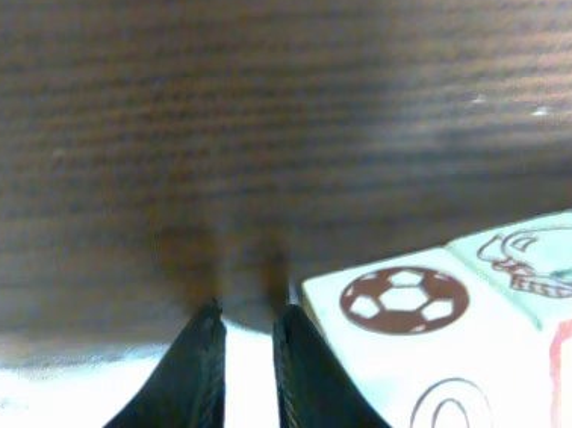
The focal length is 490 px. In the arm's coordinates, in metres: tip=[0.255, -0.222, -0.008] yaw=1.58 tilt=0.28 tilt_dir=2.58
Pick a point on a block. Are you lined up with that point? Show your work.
Block: at (439, 350)
Where the gripper would land: (242, 320)
Offset right in the image ≈ 0.027 m
Offset up in the image ≈ 0.008 m, after correcting for the viewing angle (in raw pixels, the point is below the landing spot)
Image right, in the arm's axes = (cos(yaw), sin(yaw)) = (cos(1.58), sin(1.58)) = (-0.009, 1.000)
Image up, in the arm's axes = (-sin(yaw), cos(yaw)) = (-1.000, -0.009)
Move = offset right * image right + offset up * image up = 0.027 * (-0.009, 1.000) + 0.008 * (-1.000, -0.009) = (-0.008, 0.027) m
Target = tip + move = (0.255, -0.222) + (-0.008, 0.027) = (0.247, -0.195) m
Length of the move = sqrt((-0.008)^2 + 0.027^2) = 0.028 m
Lined up (within 0.02 m)? 0.028 >= 0.02, so no
